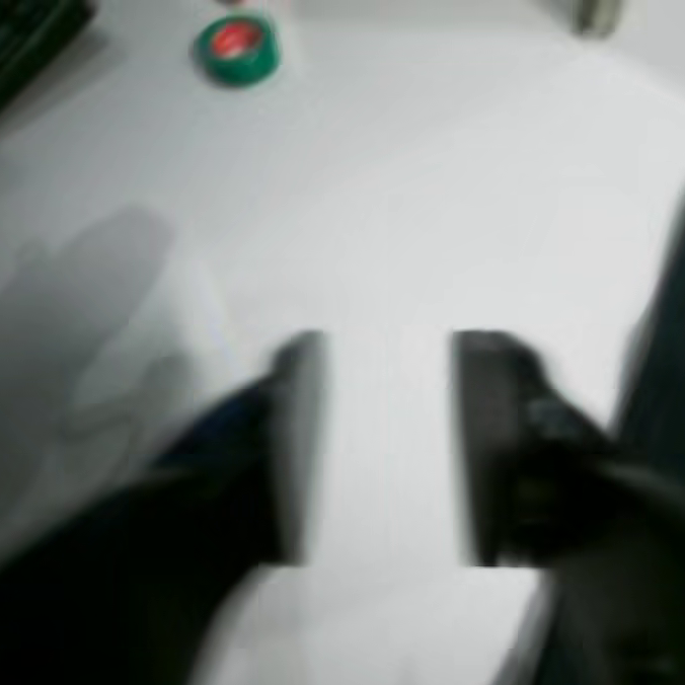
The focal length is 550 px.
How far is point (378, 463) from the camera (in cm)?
26.6
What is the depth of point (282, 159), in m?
0.368
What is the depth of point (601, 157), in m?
0.329
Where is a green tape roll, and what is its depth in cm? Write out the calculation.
Pixel: (237, 49)
Endpoints: (203, 68), (274, 33)
Size in pixels = √((274 − 203)² + (68 − 33)²) = 79 px
Actual size ≈ 5.8 cm
Depth = focal length × actual size ÷ size in pixels = 550 × 5.8 ÷ 79 = 40.4 cm
